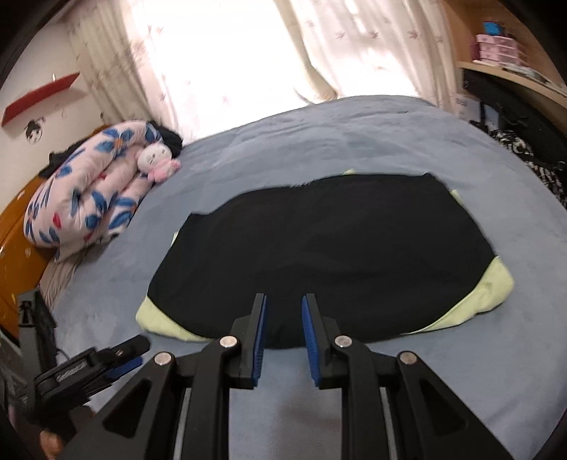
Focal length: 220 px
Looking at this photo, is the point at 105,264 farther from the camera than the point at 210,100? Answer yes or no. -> no
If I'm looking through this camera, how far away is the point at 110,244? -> 0.580 metres
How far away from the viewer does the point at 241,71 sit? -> 0.869 metres
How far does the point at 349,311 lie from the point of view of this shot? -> 0.217 metres
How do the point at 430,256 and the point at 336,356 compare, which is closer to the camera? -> the point at 336,356
